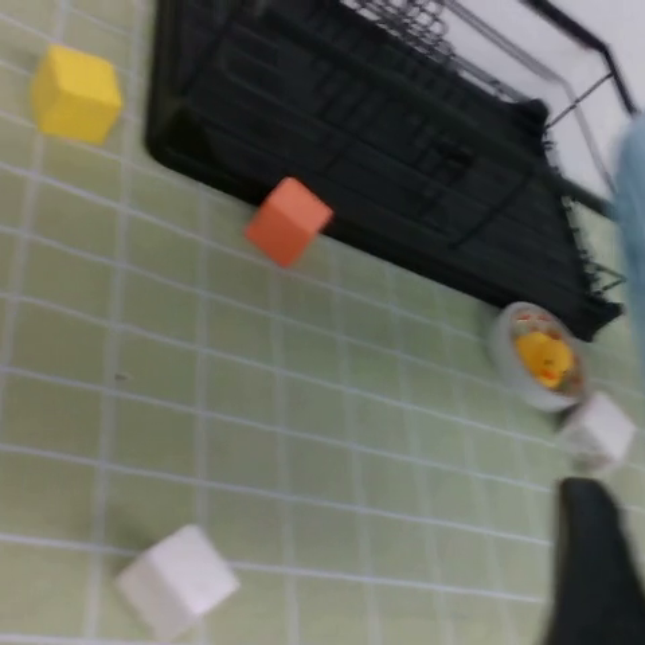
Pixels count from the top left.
Should a centred tool travel away from or towards the left side of the frame to grab the yellow duck?
Answer: away from
After a 90-degree counterclockwise rotation of the image, is the white cube seen at <178, 581> positioned below or above the yellow duck?
Answer: below
Scanning the photo bottom row first and moving up, which gets encountered earlier, the white cube seen at <178, 581> or the yellow duck?
Answer: the white cube
